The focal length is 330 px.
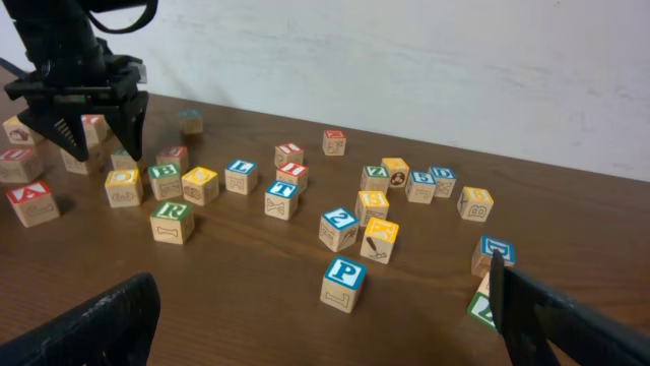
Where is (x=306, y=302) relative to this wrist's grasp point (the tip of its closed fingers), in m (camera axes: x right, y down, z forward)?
(-0.014, 0.070, 0.192)

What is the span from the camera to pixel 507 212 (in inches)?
17.26

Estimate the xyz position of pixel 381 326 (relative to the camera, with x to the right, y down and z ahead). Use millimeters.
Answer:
(50, 121, 274)

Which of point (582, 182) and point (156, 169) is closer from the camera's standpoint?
point (156, 169)

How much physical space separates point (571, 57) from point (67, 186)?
716mm

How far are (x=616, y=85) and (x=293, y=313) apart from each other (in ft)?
1.94

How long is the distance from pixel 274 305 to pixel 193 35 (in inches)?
20.65

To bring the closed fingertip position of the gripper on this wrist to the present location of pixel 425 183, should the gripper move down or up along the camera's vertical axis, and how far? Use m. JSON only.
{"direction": "up", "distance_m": 0.032}

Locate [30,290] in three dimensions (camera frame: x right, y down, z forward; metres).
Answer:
(-0.238, 0.089, 0.267)

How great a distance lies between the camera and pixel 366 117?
1.992 ft

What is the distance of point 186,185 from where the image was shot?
37.5 centimetres

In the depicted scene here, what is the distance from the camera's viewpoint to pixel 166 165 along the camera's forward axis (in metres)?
0.39

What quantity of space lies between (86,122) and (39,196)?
0.594ft

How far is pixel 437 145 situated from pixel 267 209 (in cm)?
36.2

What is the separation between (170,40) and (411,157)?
48.9 centimetres

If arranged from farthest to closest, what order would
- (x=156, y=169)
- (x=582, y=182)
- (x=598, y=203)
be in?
(x=582, y=182), (x=598, y=203), (x=156, y=169)

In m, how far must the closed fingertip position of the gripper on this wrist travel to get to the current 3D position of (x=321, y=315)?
0.20

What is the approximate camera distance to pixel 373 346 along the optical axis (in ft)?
0.85

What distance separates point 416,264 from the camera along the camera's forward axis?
0.34m

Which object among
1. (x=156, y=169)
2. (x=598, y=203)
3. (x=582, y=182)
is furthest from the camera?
(x=582, y=182)

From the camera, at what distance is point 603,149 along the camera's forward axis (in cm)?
55.4

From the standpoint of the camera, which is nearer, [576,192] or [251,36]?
[576,192]

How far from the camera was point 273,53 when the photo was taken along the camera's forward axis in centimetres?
58.3

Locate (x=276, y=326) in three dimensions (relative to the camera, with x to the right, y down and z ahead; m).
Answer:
(-0.036, 0.117, 0.264)

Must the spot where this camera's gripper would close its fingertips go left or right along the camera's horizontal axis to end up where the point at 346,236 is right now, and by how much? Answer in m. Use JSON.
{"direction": "right", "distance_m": 0.026}

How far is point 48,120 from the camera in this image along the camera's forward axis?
33.3 cm

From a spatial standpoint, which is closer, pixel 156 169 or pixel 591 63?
pixel 156 169
